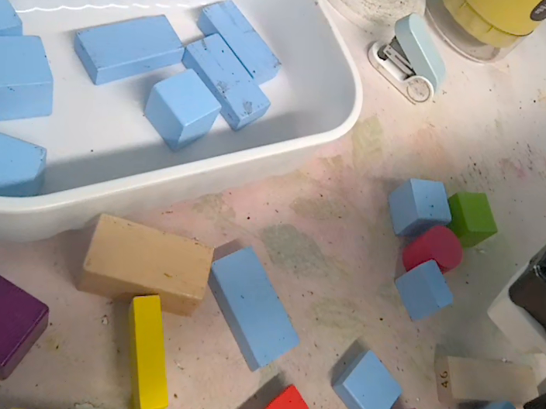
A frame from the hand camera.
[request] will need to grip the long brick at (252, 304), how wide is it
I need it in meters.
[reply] 0.031
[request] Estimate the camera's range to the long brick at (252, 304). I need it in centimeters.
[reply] 29.0
